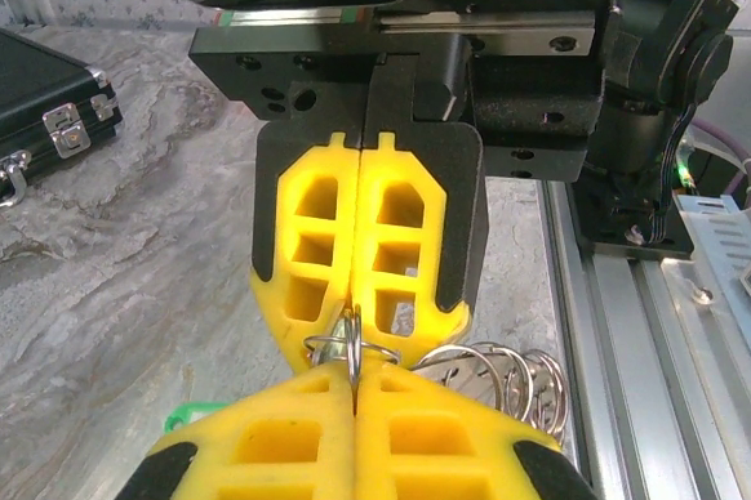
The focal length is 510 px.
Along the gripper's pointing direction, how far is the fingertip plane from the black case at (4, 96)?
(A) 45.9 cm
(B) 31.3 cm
(B) 31.3 cm
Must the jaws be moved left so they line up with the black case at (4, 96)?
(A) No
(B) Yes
(B) Yes
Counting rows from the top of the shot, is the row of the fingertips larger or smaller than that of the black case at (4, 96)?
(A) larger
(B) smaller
(A) larger
